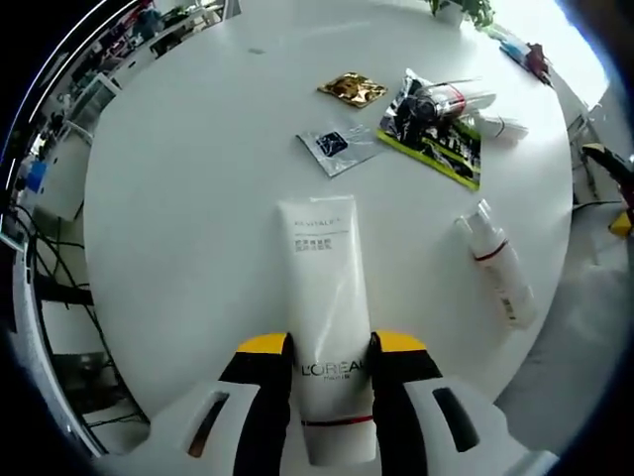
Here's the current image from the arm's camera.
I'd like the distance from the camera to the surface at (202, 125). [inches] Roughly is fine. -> Around 8in
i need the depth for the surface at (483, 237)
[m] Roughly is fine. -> Around 0.13m
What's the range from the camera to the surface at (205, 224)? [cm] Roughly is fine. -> Around 17cm
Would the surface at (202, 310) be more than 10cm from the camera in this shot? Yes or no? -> Yes
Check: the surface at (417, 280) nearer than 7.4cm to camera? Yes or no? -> No
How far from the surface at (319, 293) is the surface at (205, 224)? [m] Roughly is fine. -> Around 0.12m
